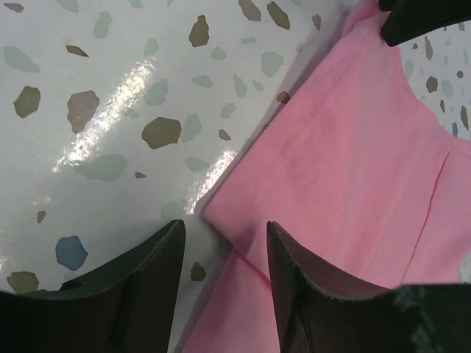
Lining my fingers up with the pink cloth near (x=355, y=168) takes a sideways move of 86 mm to the right.
The approach-axis offset between the TCP and the pink cloth near (x=355, y=168) is 52 mm.
